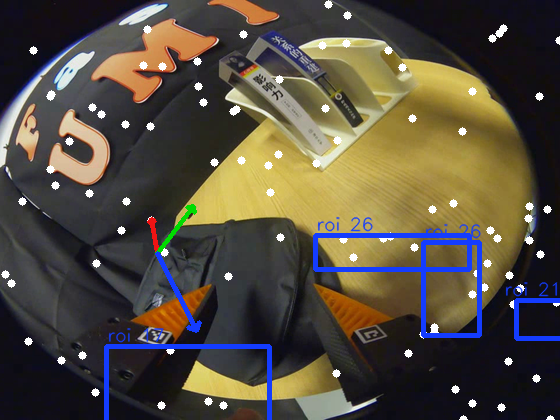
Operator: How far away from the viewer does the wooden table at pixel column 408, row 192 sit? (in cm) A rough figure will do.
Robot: 19
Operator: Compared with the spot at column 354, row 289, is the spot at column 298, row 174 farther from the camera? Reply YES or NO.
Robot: YES
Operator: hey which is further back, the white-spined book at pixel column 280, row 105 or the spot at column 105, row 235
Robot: spot at column 105, row 235
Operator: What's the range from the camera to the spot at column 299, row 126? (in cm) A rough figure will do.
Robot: 26
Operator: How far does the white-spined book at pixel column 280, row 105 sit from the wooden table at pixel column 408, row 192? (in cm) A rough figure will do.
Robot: 22
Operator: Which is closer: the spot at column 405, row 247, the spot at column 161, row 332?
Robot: spot at column 161, row 332
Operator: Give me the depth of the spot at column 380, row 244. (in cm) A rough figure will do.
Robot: 18
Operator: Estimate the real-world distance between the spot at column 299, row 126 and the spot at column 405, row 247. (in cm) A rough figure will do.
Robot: 24
